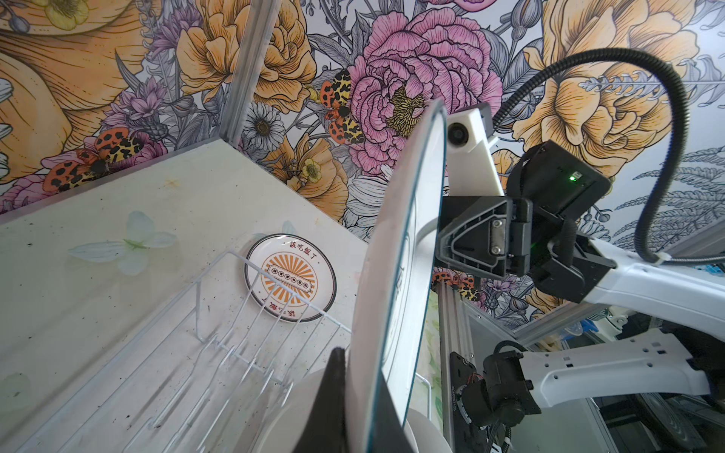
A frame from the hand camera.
Input: Need the closer of the surface at column 81, row 320 and the sunburst plate at column 290, row 276 to the camera.
Output: Should be the surface at column 81, row 320.
Input: Is it the surface at column 124, row 155 or the surface at column 377, row 404 that's farther from the camera?
Output: The surface at column 124, row 155 is the more distant one.
Input: Distance to the surface at column 542, row 62 exceeds distance to the surface at column 189, row 337 by how much? A rough figure will do.
Output: 0.13 meters more distance.
